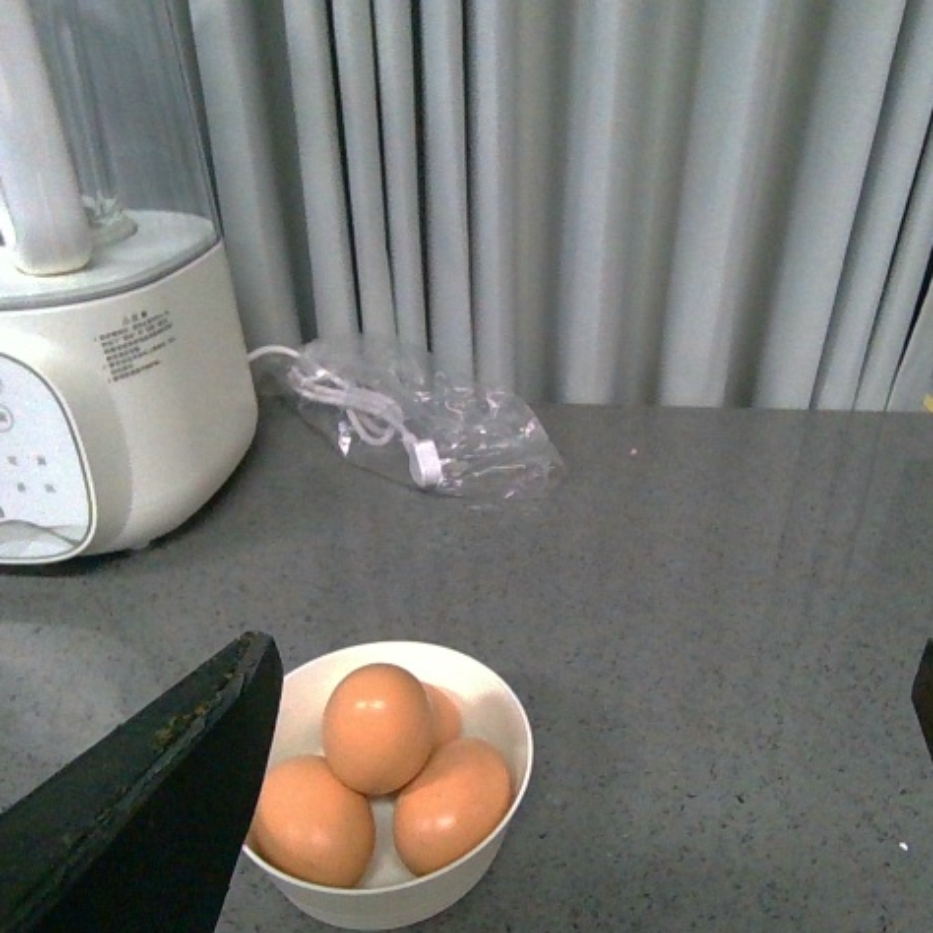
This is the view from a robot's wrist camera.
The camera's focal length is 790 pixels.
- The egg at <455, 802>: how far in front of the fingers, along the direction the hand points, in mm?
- 114 millimeters along the approach axis.
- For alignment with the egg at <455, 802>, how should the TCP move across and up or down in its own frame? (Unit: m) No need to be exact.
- You'd move 0.03 meters left and 0.18 meters down.
